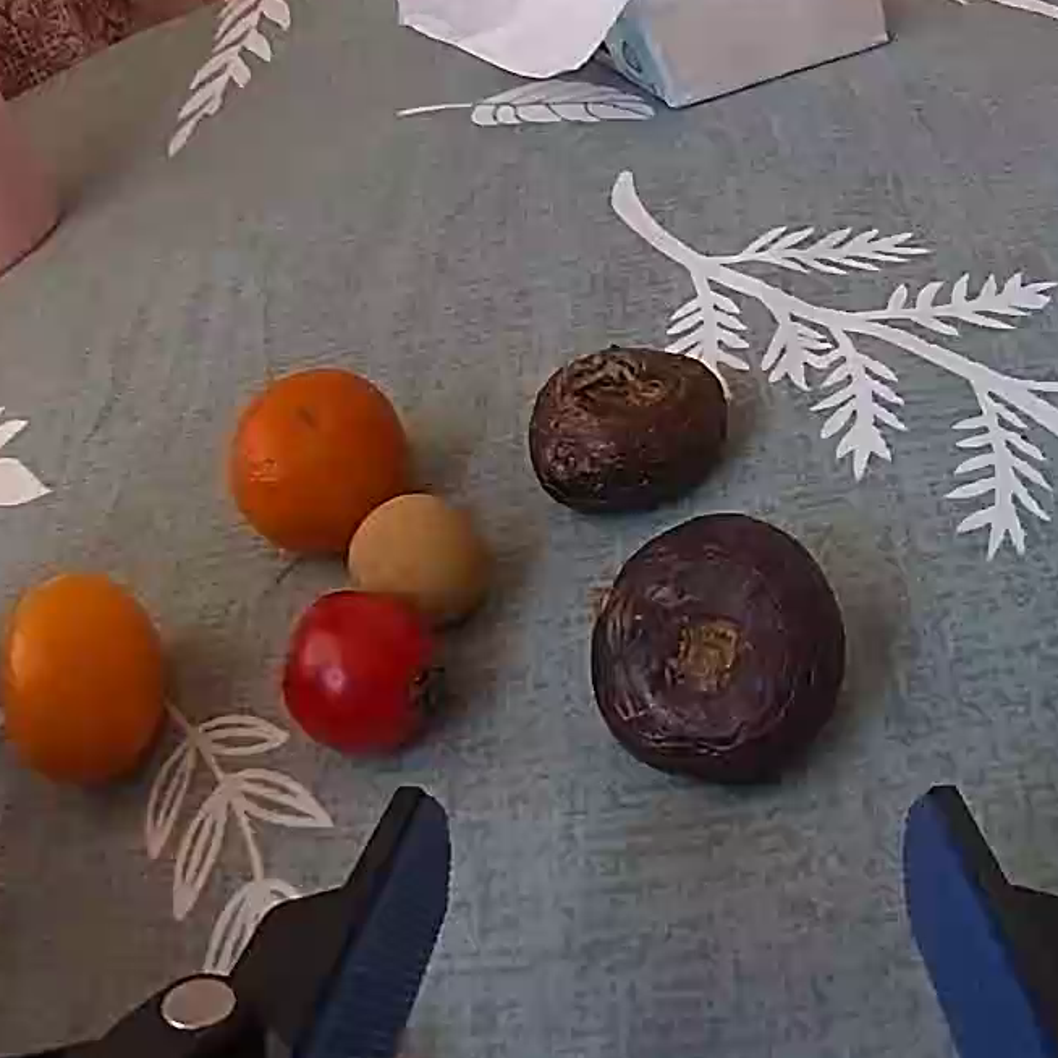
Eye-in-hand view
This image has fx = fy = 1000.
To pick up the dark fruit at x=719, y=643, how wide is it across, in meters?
Approximately 0.038 m.

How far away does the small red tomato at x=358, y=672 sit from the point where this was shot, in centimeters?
Roughly 16.0 cm from the viewpoint.

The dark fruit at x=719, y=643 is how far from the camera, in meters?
0.150 m or so.

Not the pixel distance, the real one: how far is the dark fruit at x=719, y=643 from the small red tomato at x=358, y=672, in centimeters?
Around 6.1 cm, point to point.

